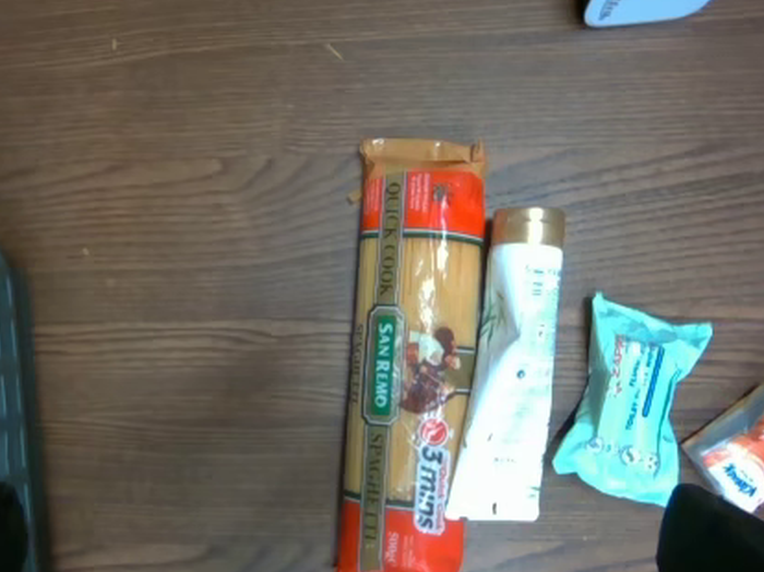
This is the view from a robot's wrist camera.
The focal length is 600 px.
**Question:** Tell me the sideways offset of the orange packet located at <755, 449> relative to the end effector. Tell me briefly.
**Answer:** Estimate: 27.5 cm to the right.

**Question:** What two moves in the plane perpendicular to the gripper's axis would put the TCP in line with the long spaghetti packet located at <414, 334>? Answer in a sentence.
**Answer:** It's 5.5 cm to the right and 12.2 cm down in the gripper's frame.

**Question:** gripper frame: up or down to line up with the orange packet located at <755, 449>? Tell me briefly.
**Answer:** Shift down.

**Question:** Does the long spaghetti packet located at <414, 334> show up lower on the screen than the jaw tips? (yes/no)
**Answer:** No.

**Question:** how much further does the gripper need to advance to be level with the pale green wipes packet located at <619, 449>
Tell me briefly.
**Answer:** The pale green wipes packet located at <619, 449>: 24.3 cm.

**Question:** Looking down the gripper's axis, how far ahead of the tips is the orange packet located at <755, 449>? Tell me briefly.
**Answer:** Roughly 23.5 cm.

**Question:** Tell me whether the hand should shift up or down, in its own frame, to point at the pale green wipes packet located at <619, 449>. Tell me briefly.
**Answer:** Go down.

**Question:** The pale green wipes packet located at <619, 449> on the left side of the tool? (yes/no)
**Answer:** No

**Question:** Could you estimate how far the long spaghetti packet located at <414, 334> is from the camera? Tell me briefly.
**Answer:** Estimated at 40.1 cm.

